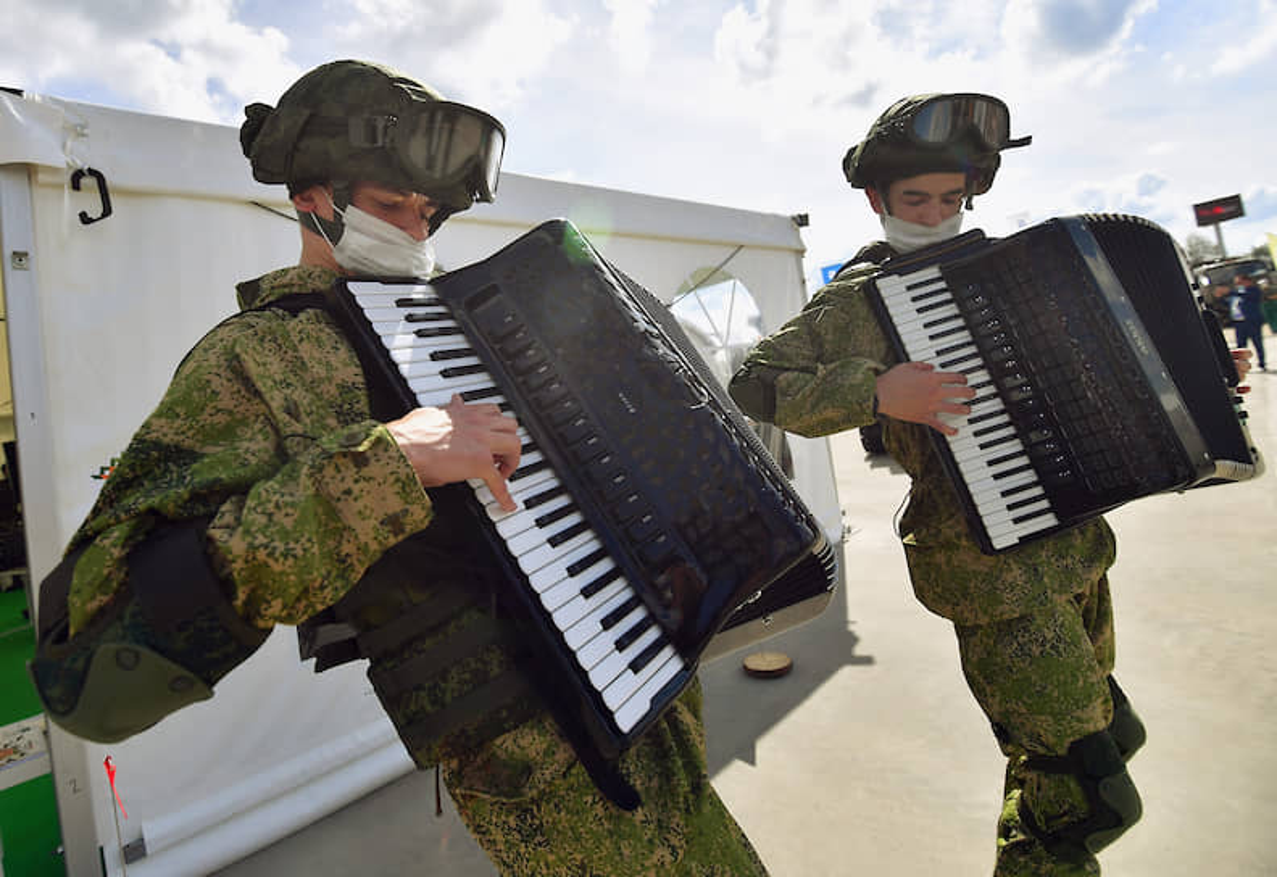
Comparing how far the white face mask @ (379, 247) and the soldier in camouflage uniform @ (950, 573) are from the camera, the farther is the soldier in camouflage uniform.
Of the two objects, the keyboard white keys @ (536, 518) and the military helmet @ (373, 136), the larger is the keyboard white keys.
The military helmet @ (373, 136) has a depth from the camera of 898 millimeters.
